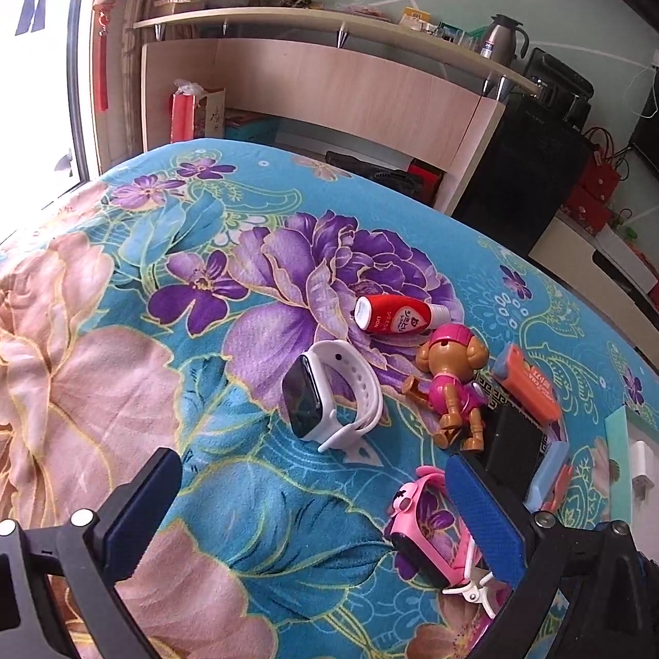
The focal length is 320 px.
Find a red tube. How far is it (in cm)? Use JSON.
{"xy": [395, 315], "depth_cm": 20.2}
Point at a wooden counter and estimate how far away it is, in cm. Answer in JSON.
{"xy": [331, 93], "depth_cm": 98.0}
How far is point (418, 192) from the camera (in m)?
1.119
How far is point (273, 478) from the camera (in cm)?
14.5
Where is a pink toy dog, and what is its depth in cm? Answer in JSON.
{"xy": [451, 386], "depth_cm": 16.8}
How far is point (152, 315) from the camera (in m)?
0.181
